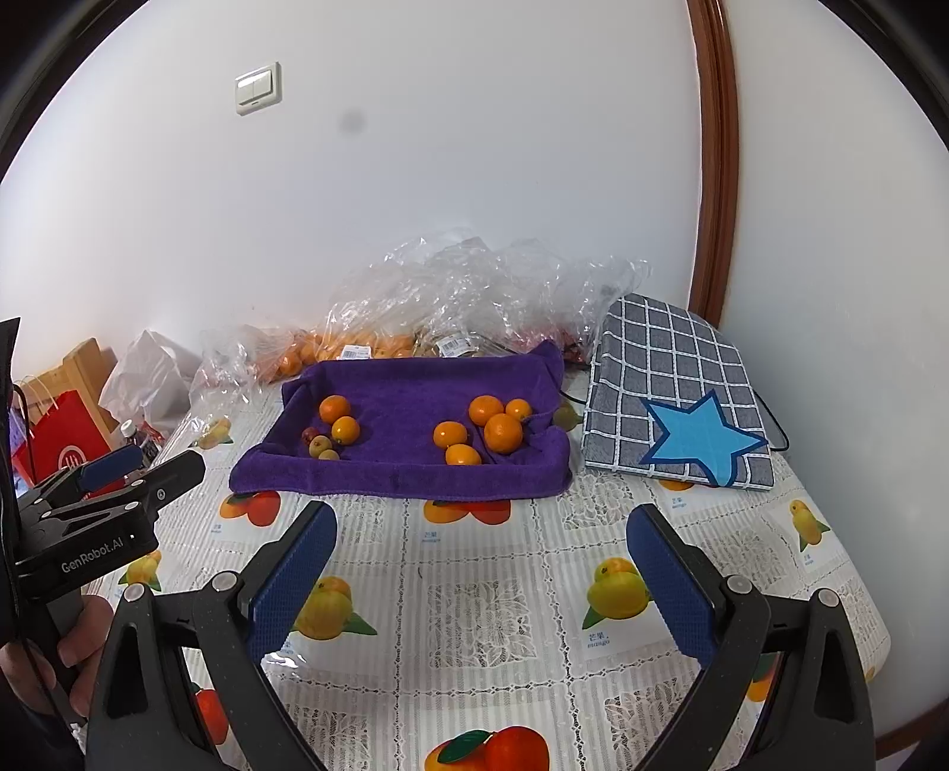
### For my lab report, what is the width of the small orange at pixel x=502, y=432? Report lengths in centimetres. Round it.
4 centimetres

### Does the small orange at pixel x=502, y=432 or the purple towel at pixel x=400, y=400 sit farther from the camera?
the purple towel

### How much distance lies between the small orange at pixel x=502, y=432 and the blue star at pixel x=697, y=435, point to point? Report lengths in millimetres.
229 millimetres

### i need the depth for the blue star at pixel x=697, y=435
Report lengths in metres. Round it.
0.37 metres

